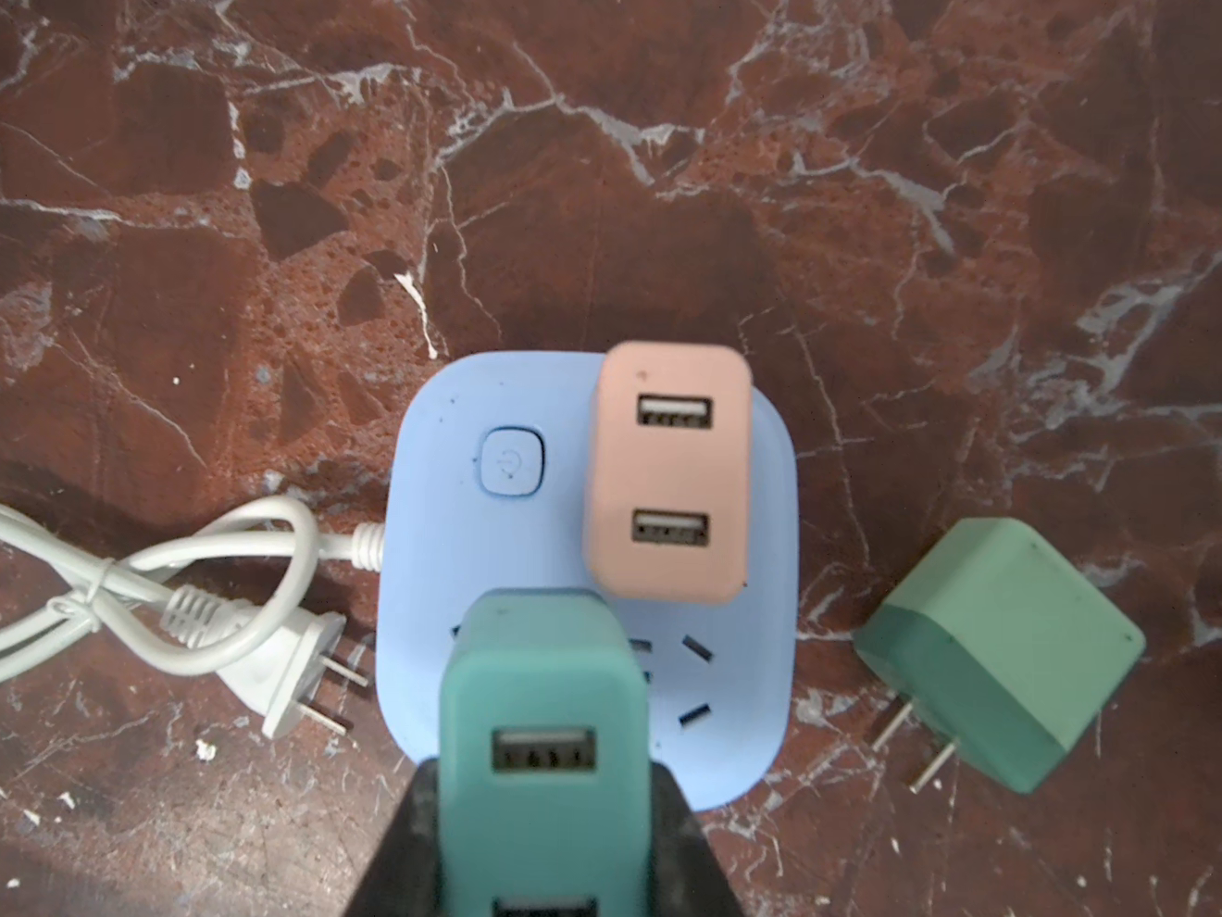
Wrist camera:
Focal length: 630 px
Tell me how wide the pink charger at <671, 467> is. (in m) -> 0.027 meters
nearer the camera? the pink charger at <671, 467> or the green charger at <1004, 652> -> the pink charger
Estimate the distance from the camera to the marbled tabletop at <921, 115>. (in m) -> 0.186 meters
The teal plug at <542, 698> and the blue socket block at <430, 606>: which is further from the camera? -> the blue socket block
